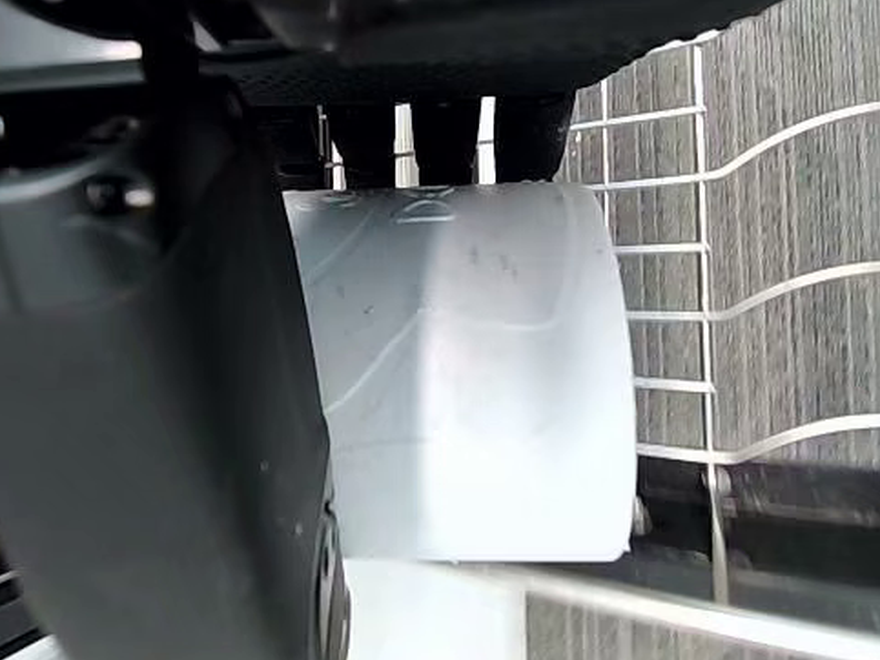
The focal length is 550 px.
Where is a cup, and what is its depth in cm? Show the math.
Location: (470, 365)
Opposite edges: (456, 186), (472, 561)
Size in pixels = sqrt((472 - 456)^2 + (561 - 186)^2) = 375 px
True size ≈ 6.5 cm
Depth = focal length * true size / size in pixels = 550 * 6.5 / 375 = 9.5 cm
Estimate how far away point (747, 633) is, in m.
0.117
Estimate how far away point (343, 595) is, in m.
0.089
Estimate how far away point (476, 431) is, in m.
0.084
